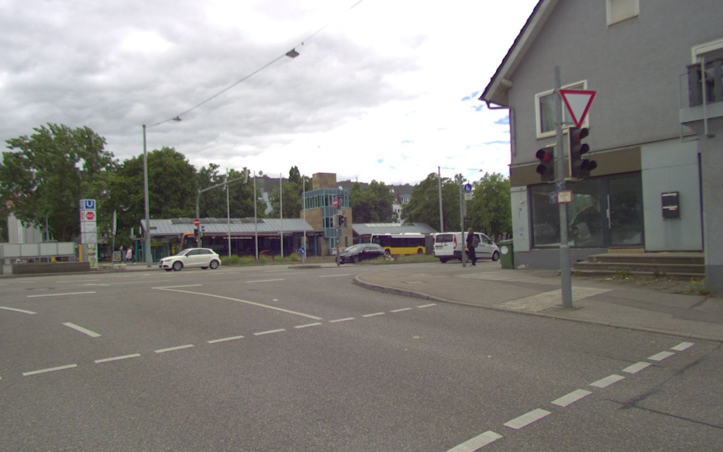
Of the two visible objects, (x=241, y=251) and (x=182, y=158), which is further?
(x=182, y=158)

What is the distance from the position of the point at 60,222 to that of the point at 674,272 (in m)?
76.2

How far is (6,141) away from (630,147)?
260 ft

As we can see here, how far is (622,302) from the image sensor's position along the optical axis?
8.24 metres

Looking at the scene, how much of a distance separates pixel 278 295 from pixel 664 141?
36.8ft

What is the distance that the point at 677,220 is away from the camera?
1294 centimetres

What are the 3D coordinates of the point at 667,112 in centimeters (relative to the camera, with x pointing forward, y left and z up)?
(1311, -836, 301)

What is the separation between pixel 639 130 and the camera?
44.8ft

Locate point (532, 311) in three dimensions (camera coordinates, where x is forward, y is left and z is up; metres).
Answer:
(7.89, -2.87, -1.41)

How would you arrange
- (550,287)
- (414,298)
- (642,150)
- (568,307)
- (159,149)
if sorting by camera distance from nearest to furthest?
(568,307) → (414,298) → (550,287) → (642,150) → (159,149)

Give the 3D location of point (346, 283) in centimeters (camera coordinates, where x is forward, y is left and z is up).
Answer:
(1256, 44, -156)

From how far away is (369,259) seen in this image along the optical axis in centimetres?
2845

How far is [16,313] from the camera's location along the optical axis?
26.2 ft

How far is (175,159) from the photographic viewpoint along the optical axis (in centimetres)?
6677

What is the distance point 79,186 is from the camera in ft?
199

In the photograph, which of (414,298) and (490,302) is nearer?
(490,302)

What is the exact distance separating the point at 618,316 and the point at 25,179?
265 feet

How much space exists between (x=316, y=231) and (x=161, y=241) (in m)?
17.9

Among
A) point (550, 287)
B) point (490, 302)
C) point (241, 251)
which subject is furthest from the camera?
point (241, 251)

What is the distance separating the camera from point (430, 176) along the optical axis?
76.4 m

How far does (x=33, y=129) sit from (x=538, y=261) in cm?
7771

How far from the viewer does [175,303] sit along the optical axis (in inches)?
355

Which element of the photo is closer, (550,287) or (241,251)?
(550,287)
